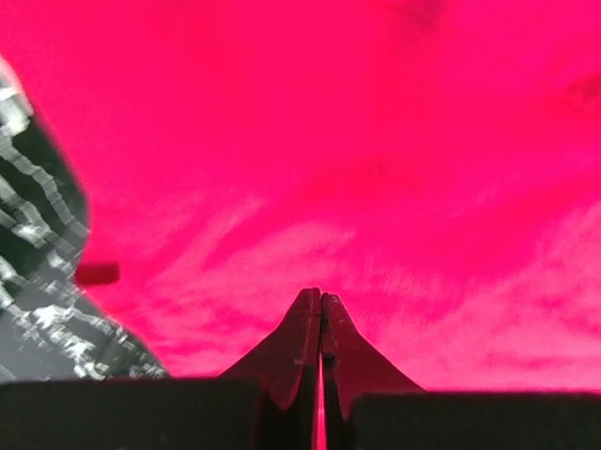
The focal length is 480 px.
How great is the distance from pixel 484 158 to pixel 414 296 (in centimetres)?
7.4

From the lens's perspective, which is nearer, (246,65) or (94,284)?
(246,65)

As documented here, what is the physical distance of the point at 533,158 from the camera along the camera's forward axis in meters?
0.15

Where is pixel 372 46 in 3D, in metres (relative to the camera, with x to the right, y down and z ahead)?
(0.020, -0.051, 0.138)

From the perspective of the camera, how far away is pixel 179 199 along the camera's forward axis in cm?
19.2

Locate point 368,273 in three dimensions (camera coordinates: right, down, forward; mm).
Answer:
(29, 20, 201)

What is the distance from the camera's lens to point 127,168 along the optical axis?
0.612 ft

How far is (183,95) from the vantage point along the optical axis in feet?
0.53

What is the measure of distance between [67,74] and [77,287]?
13.2cm

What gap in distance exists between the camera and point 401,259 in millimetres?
192

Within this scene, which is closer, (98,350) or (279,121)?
(279,121)

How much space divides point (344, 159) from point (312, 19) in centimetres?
4.8

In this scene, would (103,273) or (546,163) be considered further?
(103,273)

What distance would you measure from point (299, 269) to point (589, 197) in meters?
0.11

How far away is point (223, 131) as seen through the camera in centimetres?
16.8

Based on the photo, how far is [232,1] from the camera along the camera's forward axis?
138 mm

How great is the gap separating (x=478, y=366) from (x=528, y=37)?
0.17m

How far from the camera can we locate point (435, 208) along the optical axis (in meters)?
0.17

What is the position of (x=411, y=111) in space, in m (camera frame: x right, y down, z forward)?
(0.035, -0.035, 0.149)

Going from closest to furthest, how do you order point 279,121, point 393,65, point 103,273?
point 393,65 < point 279,121 < point 103,273

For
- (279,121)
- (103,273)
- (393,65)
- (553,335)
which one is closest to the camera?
(393,65)

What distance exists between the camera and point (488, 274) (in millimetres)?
189

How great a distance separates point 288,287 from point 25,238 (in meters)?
0.13
